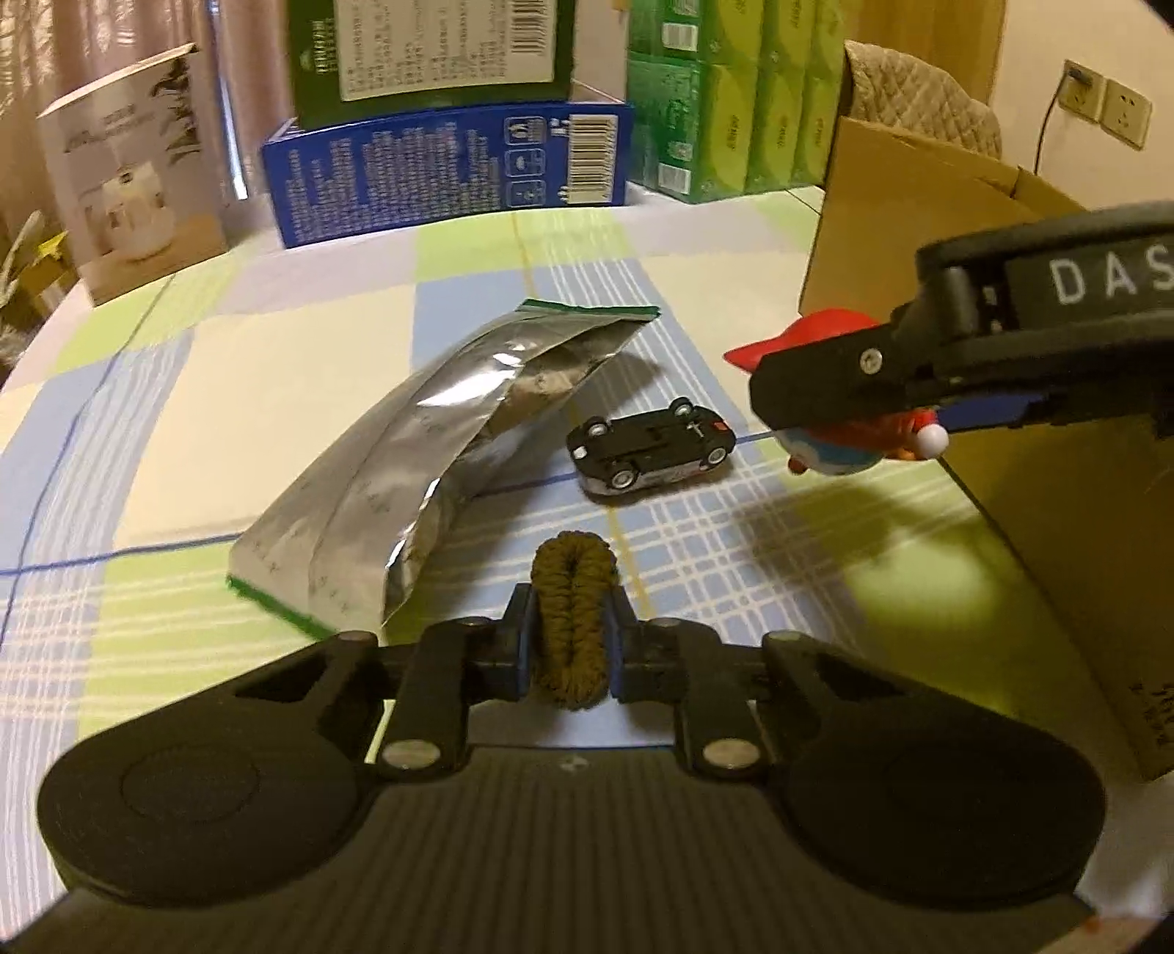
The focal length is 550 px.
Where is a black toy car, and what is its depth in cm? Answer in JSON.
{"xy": [650, 446], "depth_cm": 20.5}
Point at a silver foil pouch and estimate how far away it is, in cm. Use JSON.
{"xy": [447, 448], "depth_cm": 15.7}
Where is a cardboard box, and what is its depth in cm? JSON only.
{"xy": [916, 219], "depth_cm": 20.1}
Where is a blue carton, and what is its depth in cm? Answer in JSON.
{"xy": [447, 172], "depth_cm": 35.9}
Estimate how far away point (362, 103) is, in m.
0.303
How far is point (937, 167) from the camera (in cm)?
17.7
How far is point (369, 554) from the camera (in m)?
0.141
